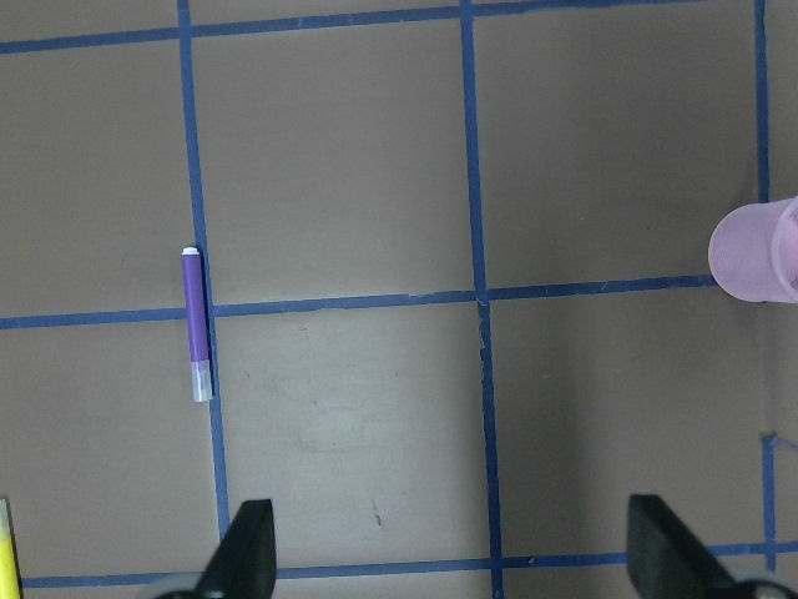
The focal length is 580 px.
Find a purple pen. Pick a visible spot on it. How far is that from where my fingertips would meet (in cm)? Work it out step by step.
Where the fingertips would meet: at (447, 509), depth: about 16.0 cm
Purple pen: at (192, 265), depth: about 49.6 cm
Forward = object depth - fingertip depth = 49.6 - 16.0 = 33.6 cm
Right of the fingertips: about -19.2 cm
Down from the fingertips: about -8.9 cm
Distance = sqrt(forward^2 + right^2 + down^2) = sqrt(33.6^2 + (-19.2)^2 + (-8.9)^2) = 39.7 cm
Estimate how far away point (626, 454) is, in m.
0.51
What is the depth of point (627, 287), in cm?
49.8
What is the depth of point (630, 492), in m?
0.51
